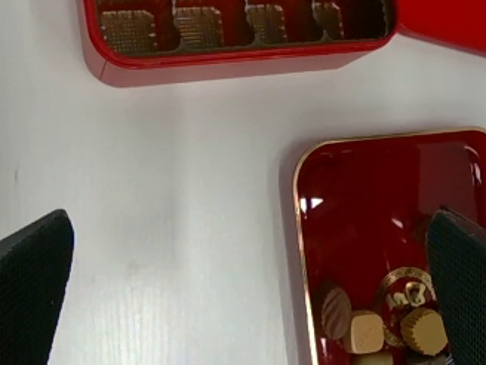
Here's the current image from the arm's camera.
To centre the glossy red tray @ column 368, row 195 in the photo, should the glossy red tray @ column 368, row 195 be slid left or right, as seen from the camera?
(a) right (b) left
b
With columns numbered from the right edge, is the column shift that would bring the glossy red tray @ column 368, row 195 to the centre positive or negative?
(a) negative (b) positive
b
